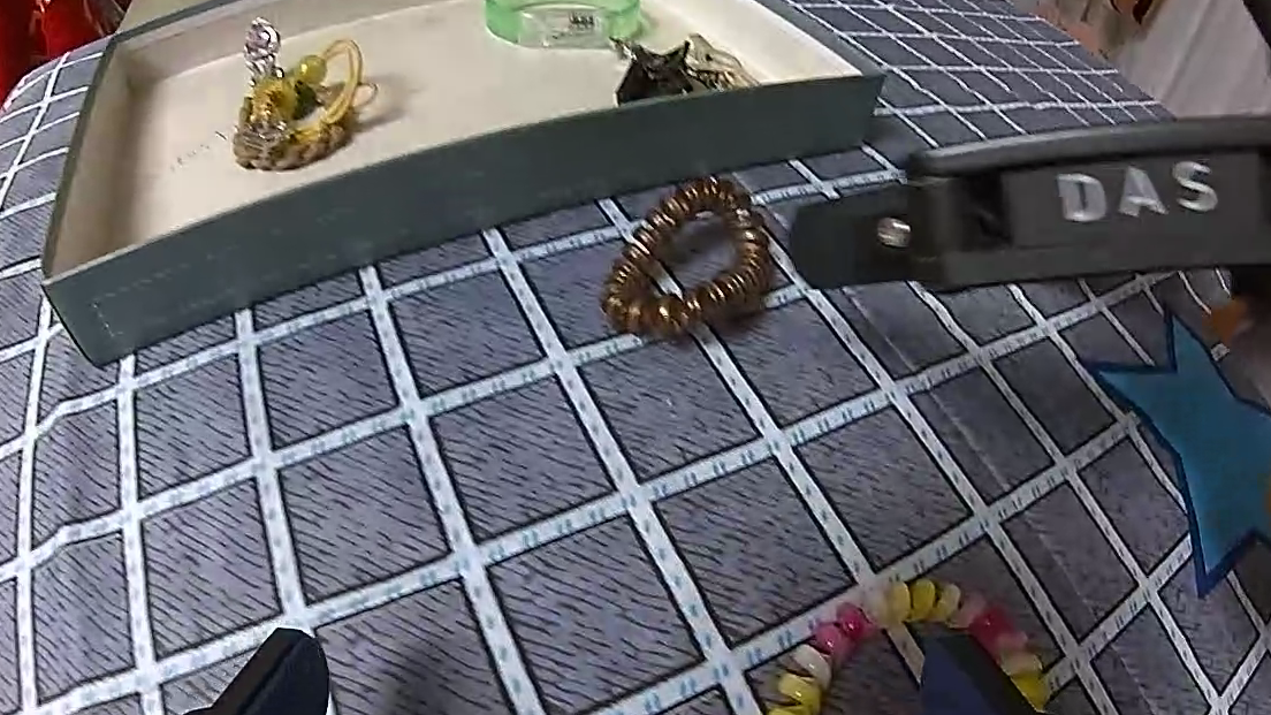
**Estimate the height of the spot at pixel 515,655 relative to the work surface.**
0.0 cm

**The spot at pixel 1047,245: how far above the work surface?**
8.7 cm

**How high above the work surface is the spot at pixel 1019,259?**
8.2 cm

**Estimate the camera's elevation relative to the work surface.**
13.9 cm

